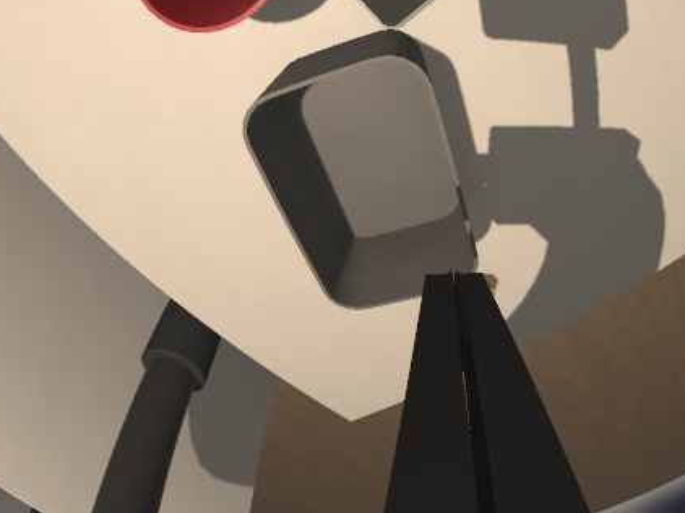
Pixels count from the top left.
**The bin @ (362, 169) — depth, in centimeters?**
In camera coordinates, the bin @ (362, 169) has a depth of 33.8cm.

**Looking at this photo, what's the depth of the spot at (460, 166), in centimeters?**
In camera coordinates, the spot at (460, 166) has a depth of 33.0cm.

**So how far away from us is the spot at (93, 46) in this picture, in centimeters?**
Relative to the camera, the spot at (93, 46) sits at a depth of 29.2cm.

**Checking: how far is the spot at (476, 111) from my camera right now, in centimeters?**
From where the picture was taken, the spot at (476, 111) is about 30.0cm away.

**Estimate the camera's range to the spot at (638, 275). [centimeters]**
Looking through the camera, the spot at (638, 275) is about 38.2cm away.

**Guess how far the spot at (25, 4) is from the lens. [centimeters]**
The spot at (25, 4) lies at roughly 26.7cm from the camera.

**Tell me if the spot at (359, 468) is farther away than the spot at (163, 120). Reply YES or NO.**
YES

